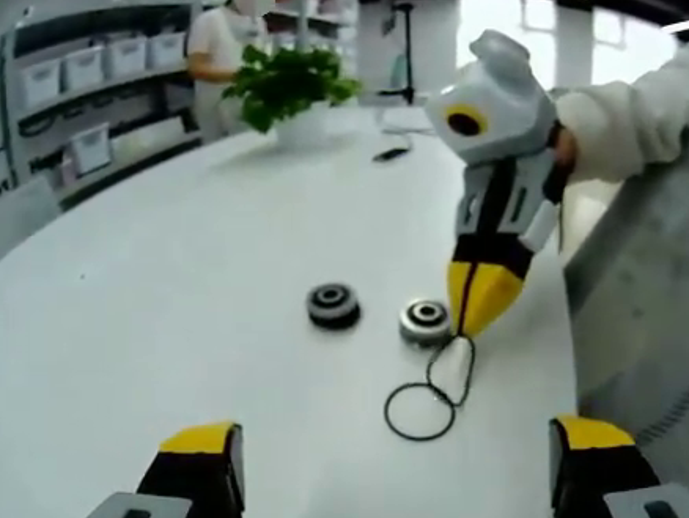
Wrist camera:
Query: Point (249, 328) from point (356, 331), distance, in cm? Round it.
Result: 9
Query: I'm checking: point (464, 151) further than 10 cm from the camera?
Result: Yes
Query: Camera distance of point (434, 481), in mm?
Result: 147
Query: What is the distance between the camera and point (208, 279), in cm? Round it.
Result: 35
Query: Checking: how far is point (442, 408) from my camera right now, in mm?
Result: 188
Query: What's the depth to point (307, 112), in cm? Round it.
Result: 81
